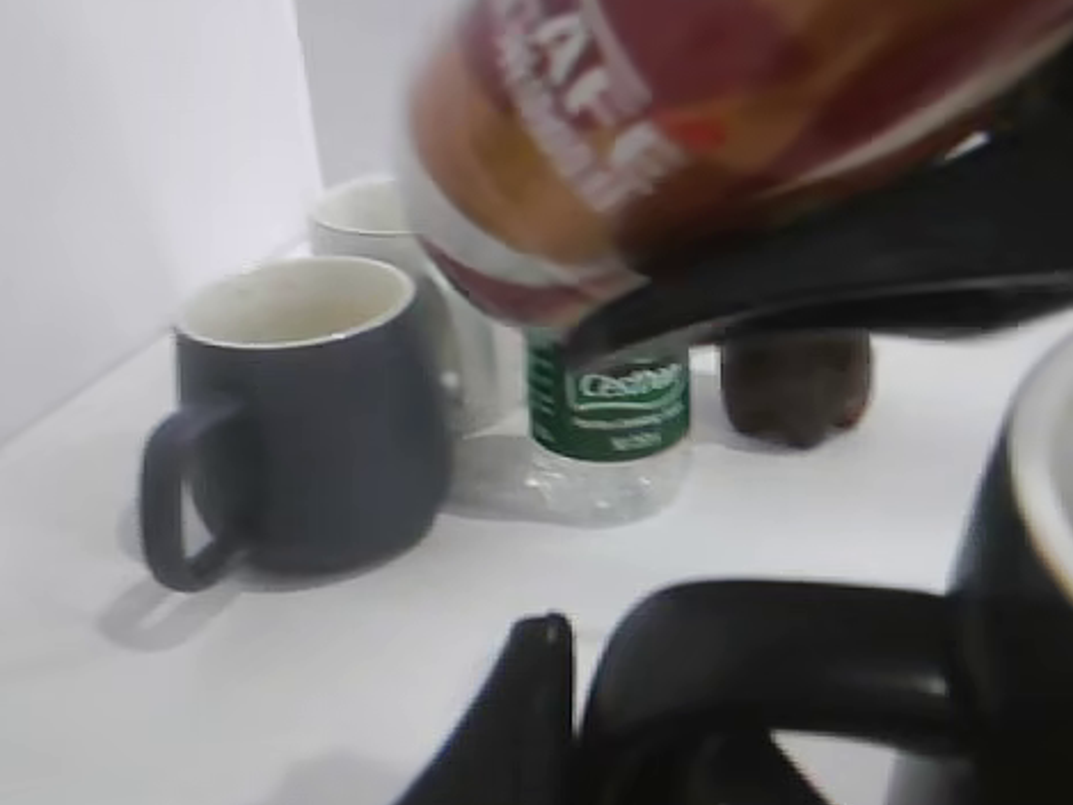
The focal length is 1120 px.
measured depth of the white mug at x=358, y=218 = 449 millimeters
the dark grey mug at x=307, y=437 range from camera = 348 millimeters
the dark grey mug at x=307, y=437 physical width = 97 millimeters
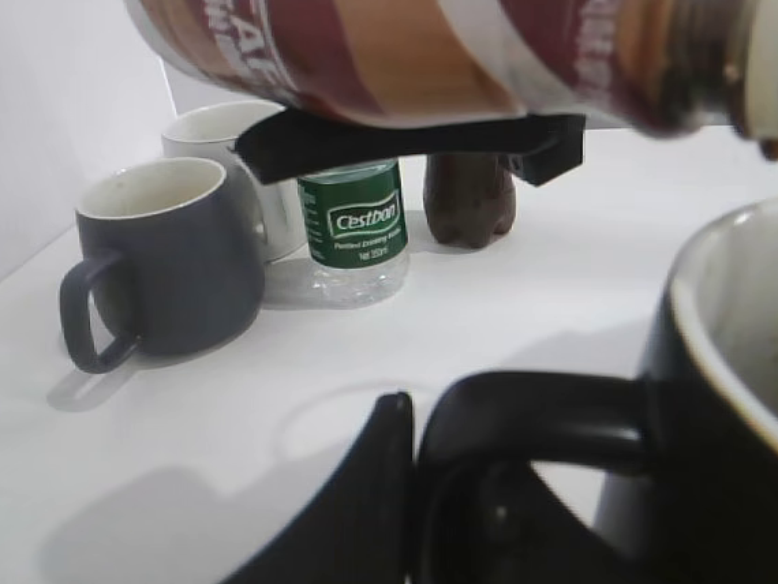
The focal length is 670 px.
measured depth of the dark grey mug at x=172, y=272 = 337 millimeters
